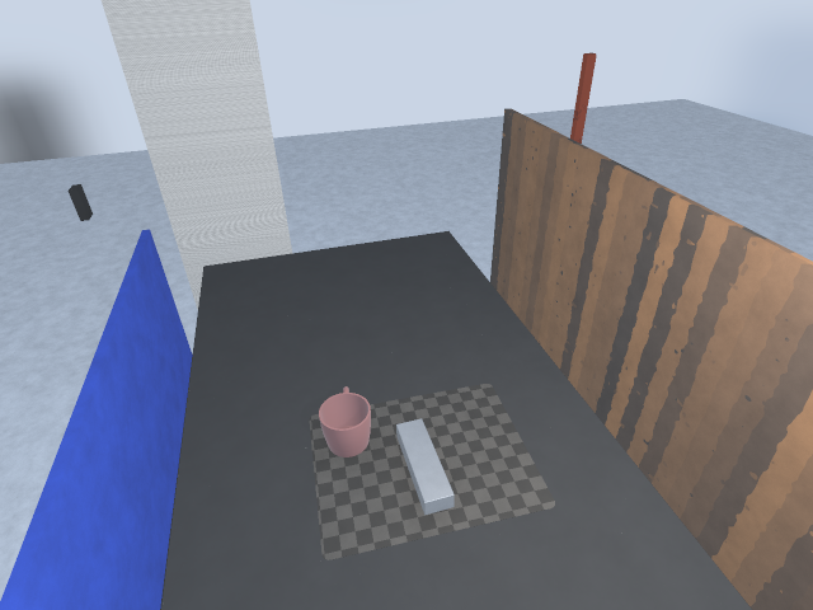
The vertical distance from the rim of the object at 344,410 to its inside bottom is 2.9 in.
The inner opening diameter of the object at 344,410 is 3.2 in.
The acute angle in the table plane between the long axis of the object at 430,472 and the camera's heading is 15°.
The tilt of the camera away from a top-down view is 56°.
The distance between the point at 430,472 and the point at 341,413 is 8.0 in.
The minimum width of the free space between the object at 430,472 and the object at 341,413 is 1.8 in.
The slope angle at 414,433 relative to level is 0°.
